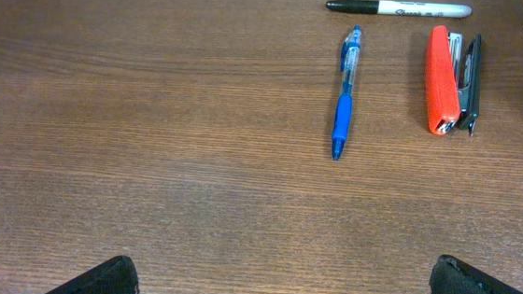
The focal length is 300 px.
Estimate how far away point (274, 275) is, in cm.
19.3
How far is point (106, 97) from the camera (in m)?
0.270
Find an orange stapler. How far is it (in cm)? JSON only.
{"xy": [453, 100], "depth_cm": 22.1}
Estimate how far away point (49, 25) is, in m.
0.320
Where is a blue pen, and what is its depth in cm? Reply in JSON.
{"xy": [349, 50], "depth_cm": 26.8}
